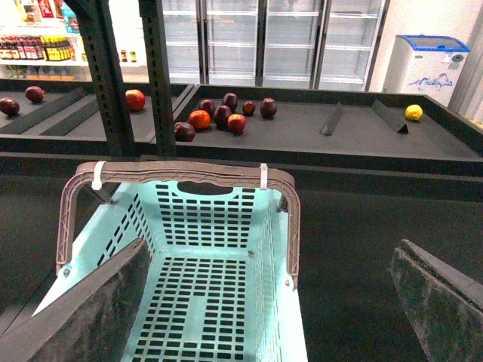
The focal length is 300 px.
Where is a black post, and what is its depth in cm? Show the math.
Position in the image: (149, 26)
Opposite edges: (149, 78), (168, 76)
Apparent span = sqrt((168 - 149)**2 + (78 - 76)**2) = 19 px
Physical span ~ 4.9 cm
Depth = focal length * physical span / apparent span = 300 * 4.9 / 19 = 77.4 cm
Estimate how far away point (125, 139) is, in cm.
91.5
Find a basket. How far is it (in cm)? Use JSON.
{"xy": [220, 301], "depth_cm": 55.0}
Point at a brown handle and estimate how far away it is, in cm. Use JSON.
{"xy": [134, 173], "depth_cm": 35.2}
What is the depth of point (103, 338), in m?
0.074
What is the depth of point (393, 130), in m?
1.283
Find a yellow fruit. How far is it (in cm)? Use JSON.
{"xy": [413, 111], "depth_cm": 135.6}
